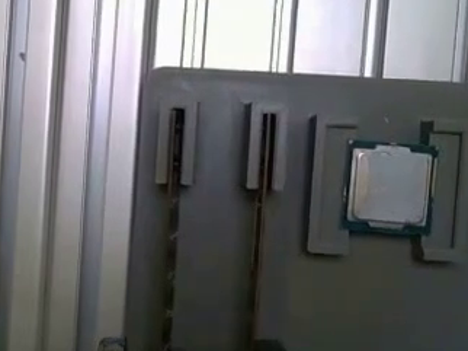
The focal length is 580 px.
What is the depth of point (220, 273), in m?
0.25
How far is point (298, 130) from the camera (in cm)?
24.0
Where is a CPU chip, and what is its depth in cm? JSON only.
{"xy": [390, 188], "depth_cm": 22.9}
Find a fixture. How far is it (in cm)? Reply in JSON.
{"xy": [369, 318], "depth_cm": 24.4}
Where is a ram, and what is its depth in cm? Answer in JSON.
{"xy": [173, 149], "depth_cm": 23.4}
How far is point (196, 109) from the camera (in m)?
0.24
